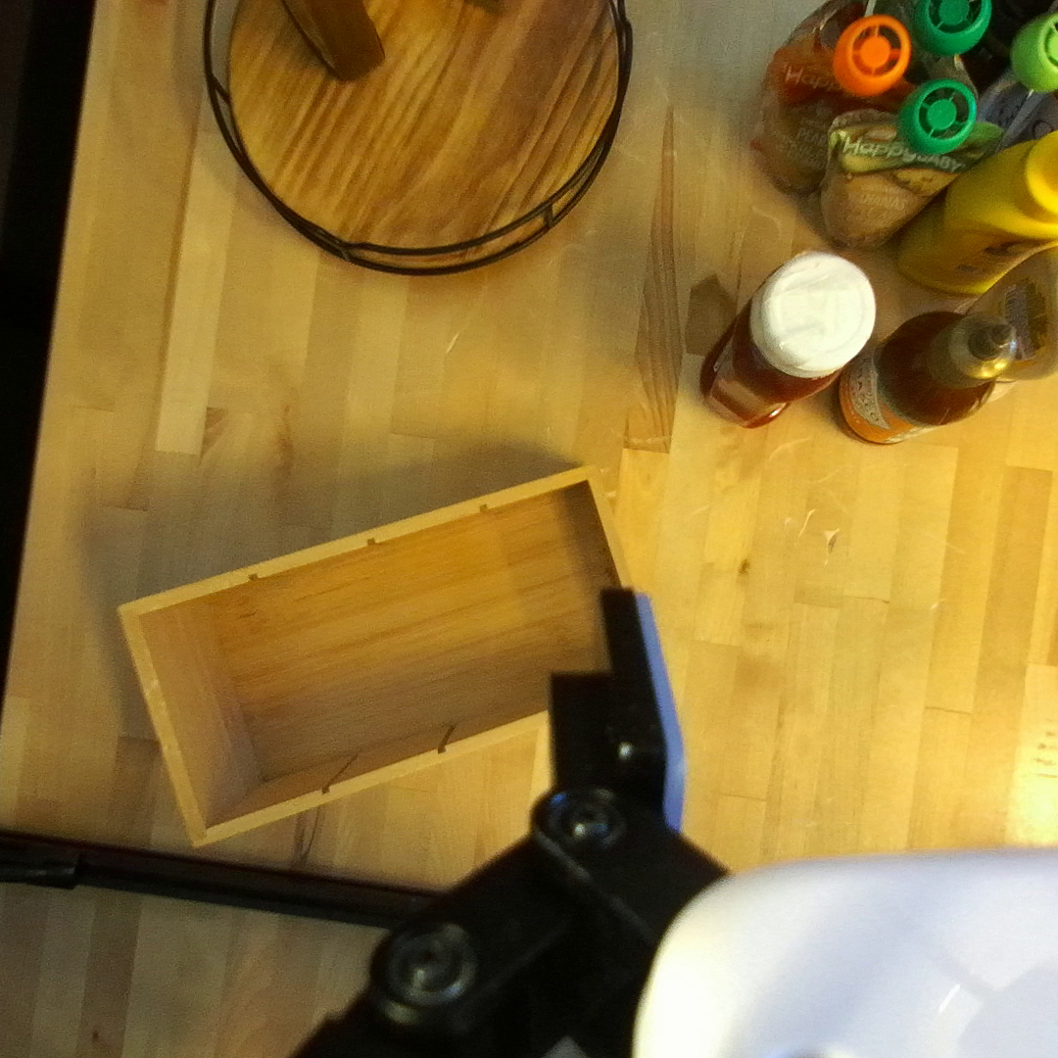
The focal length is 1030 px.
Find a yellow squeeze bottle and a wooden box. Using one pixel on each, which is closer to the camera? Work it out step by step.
Yellow squeeze bottle: pixel (1021, 204), depth ~ 48.7 cm
Wooden box: pixel (348, 659), depth ~ 61.4 cm
Depths: 48.7 < 61.4
Closer: yellow squeeze bottle
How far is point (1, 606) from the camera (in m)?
0.817
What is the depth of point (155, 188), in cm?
62.6
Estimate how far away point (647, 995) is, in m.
0.077
